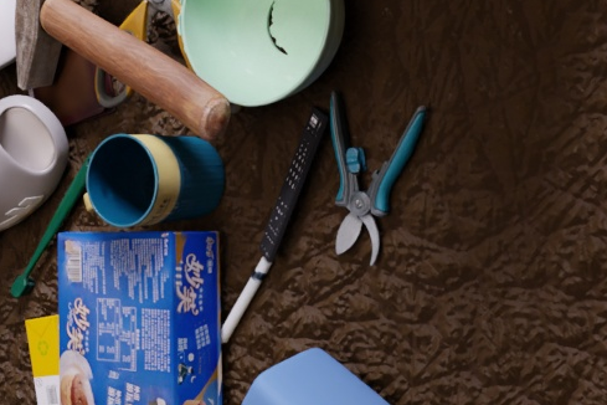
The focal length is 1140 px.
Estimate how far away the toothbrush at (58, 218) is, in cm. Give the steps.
Edges: (92, 155), (11, 296)
Actual size across the view ≈ 17.0 cm
Size in pixels = sqrt((92 - 11)^2 + (296 - 155)^2) = 163 px
Distance from the camera = focal length * actual size / size in pixels = 1140 * 17.0 / 163 = 118.9 cm
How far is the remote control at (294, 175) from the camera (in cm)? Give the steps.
Edges: (325, 109), (262, 258)
Actual size across the view ≈ 14.2 cm
Size in pixels = sqrt((325 - 262)^2 + (258 - 109)^2) = 162 px
Distance from the camera = focal length * actual size / size in pixels = 1140 * 14.2 / 162 = 99.9 cm
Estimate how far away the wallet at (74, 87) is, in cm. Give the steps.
Edges: (63, 52), (124, 99)
Actual size across the view ≈ 8.0 cm
Size in pixels = sqrt((124 - 63)^2 + (99 - 52)^2) = 77 px
Distance from the camera = focal length * actual size / size in pixels = 1140 * 8.0 / 77 = 118.4 cm
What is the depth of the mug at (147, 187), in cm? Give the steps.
Edges: (85, 181), (225, 181)
Actual size across the view ≈ 12.9 cm
Size in pixels = 225 - 85 = 140 px
Distance from the camera = focal length * actual size / size in pixels = 1140 * 12.9 / 140 = 105.0 cm
